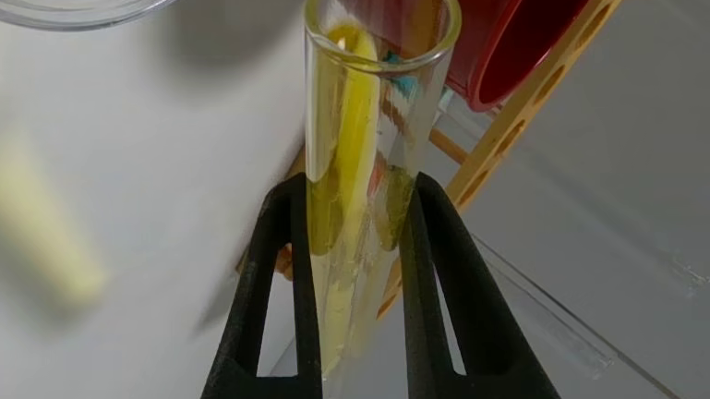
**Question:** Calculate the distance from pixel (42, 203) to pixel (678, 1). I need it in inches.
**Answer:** 16.8

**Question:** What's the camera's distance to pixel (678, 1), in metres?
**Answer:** 0.434

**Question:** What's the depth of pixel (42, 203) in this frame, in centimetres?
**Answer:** 19.1

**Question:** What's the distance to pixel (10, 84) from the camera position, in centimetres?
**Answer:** 15.3

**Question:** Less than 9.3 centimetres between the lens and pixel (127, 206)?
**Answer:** no

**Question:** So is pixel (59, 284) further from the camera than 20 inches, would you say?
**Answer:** no

